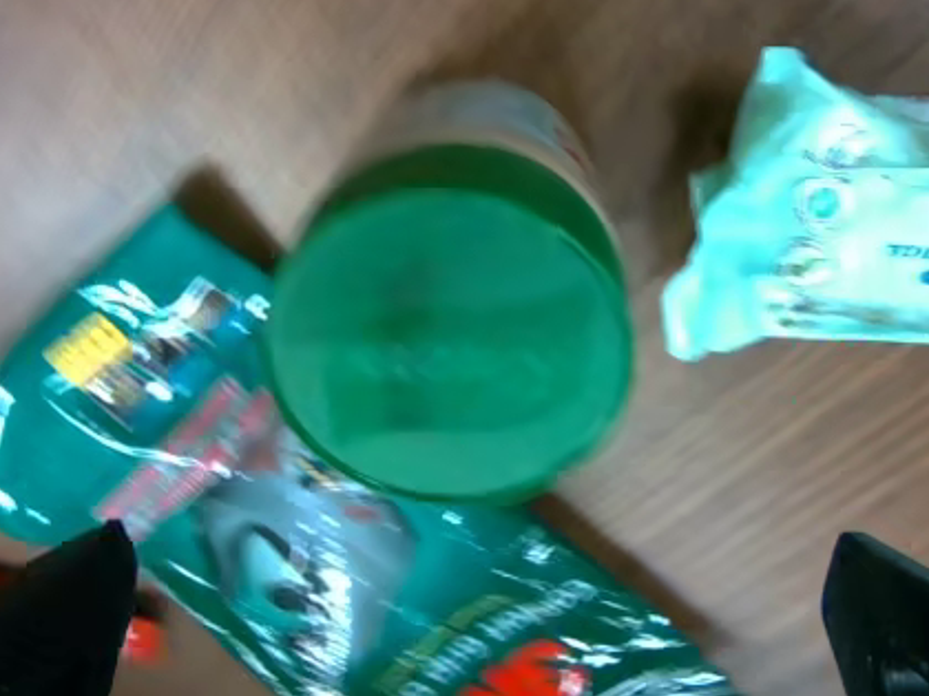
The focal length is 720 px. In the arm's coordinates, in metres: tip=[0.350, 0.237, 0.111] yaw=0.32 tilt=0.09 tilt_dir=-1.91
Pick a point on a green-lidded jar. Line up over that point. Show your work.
Green-lidded jar: pixel (450, 334)
Going straight down, the gripper lands at: (491, 399)
Error right in the picture ≈ -0.007 m
Error up in the picture ≈ 0.013 m
Picture right, in the arm's axes = (cos(yaw), sin(yaw)) = (cos(0.32), sin(0.32)) = (0.949, 0.315)
Picture up, in the arm's axes = (-sin(yaw), cos(yaw)) = (-0.315, 0.949)
Move = error right * picture right + error up * picture up = -0.007 * (0.949, 0.315) + 0.013 * (-0.315, 0.949) = (-0.011, 0.010) m
New position = tip + move = (0.350, 0.237) + (-0.011, 0.010) = (0.339, 0.247) m
Distance to move = sqrt((-0.011)^2 + 0.010^2) = 0.015 m
Lined up already (within 0.02 m)? 0.015 < 0.02, so yes
